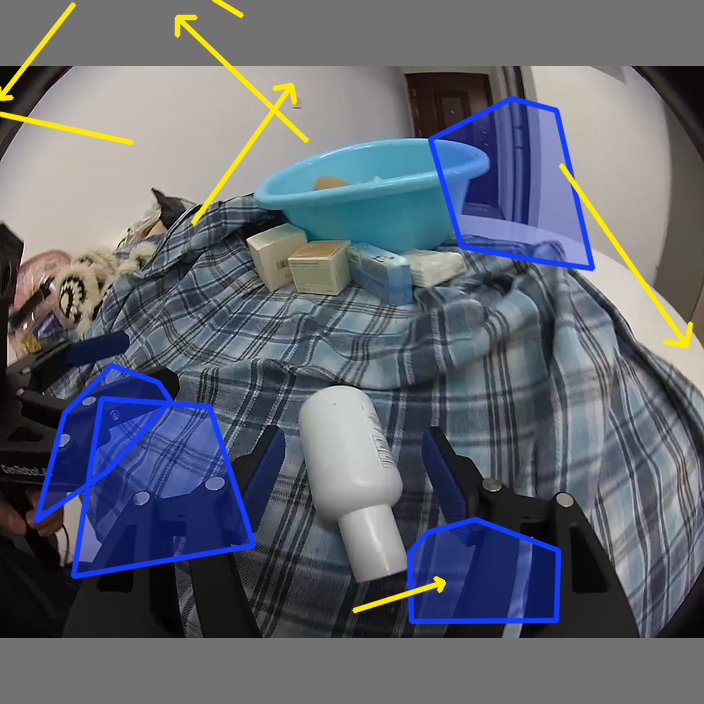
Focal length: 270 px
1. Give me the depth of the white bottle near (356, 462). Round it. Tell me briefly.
That's 10 cm.
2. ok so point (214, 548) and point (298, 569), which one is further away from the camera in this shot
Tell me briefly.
Point (298, 569) is more distant.
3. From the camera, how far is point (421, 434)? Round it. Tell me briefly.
14 cm.
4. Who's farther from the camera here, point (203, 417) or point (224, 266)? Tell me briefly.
It's point (224, 266).
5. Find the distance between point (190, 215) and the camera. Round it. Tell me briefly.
32 cm.
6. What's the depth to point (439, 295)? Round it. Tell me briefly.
Point (439, 295) sits about 18 cm away.
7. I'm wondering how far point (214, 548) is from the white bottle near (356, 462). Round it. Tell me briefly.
~7 cm
